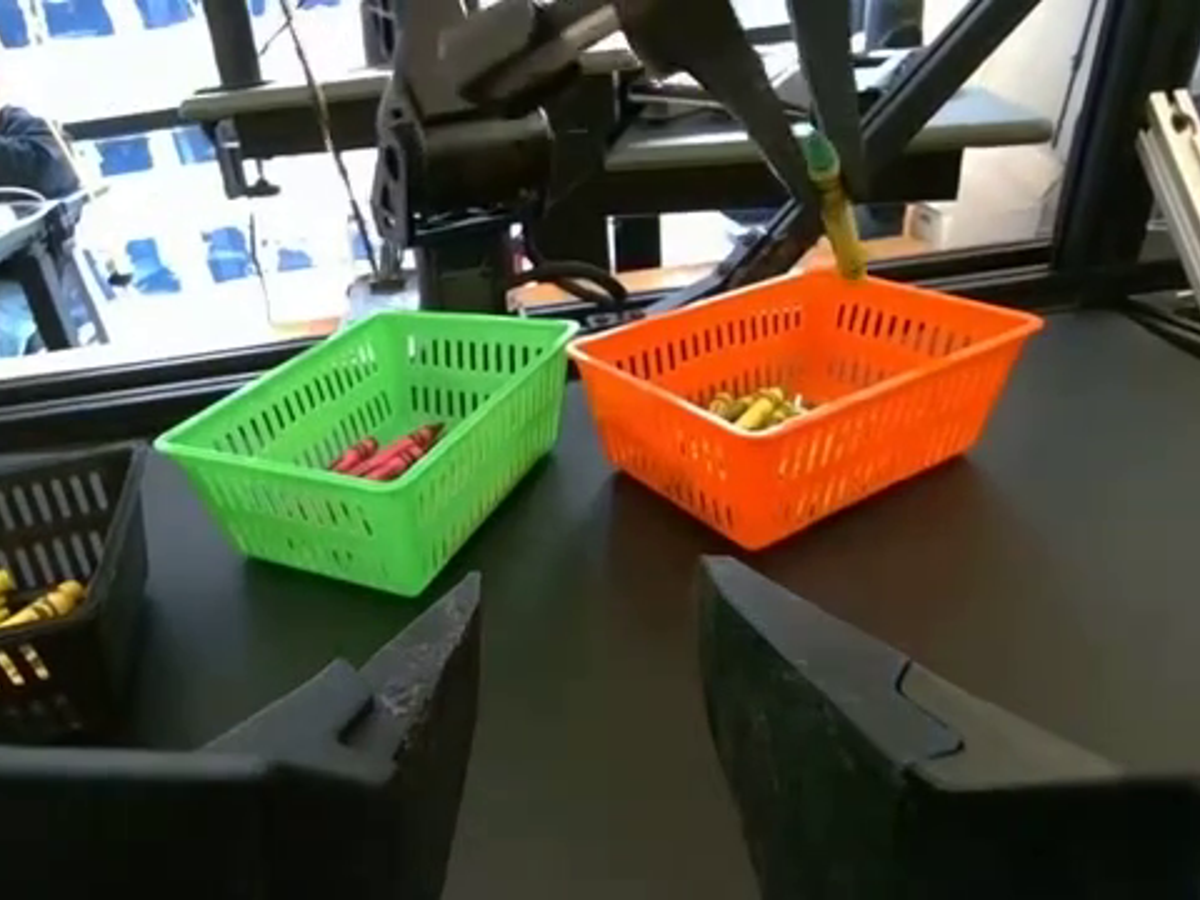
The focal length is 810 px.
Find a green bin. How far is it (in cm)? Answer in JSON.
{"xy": [456, 371], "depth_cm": 39.5}
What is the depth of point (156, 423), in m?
0.45
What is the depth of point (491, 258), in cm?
43.5
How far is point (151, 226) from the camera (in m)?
2.82
